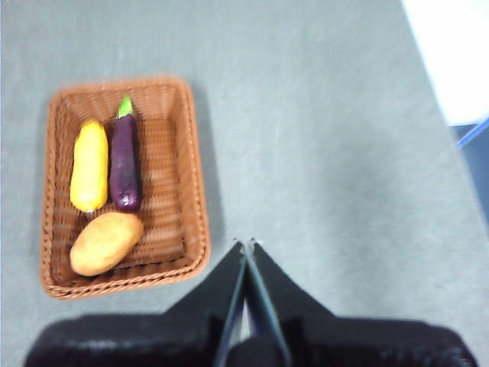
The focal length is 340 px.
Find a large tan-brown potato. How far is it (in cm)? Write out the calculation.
Pixel: (106, 241)
Edge pixels: (86, 225), (121, 260)
Size in pixels = sqrt((121 - 86)^2 + (260 - 225)^2) = 49 px
Actual size: about 5.7 cm
Distance = focal length * actual size / size in pixels = 340 * 5.7 / 49 = 39.6 cm
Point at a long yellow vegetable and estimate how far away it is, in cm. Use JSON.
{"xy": [89, 165], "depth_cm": 45.4}
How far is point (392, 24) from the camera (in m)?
0.671
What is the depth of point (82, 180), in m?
0.443
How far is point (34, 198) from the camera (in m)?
0.483
